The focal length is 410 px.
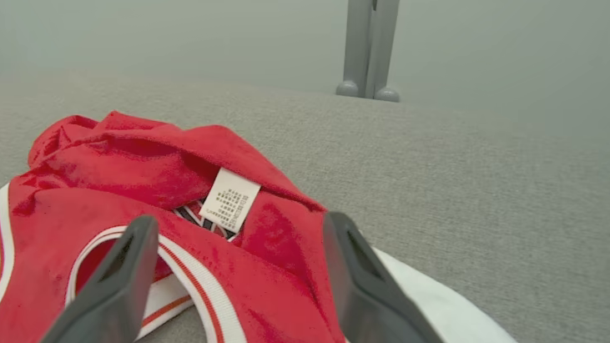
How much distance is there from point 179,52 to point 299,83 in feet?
0.85

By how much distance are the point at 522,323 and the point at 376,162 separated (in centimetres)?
15.2

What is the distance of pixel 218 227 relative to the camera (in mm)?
241

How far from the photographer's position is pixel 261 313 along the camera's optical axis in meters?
0.19

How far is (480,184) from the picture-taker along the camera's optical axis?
32.5 cm

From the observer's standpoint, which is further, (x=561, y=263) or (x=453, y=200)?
(x=453, y=200)

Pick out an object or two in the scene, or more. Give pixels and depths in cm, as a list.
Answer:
- label (229, 199): 24.1 cm

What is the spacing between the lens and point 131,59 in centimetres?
87.5

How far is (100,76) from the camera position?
0.52 meters

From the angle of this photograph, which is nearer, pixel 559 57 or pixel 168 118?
pixel 168 118

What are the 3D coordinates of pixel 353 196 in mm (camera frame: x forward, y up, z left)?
(309, -19, -34)

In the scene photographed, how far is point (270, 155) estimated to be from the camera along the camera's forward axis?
0.35m

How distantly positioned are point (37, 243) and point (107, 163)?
0.07 meters

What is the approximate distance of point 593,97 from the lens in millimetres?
654

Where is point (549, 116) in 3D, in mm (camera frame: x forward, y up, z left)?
(682, 79, -352)

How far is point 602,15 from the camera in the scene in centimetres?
59.5

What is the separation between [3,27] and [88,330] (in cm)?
118.0

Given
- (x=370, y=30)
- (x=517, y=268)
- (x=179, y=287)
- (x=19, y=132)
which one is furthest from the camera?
(x=370, y=30)
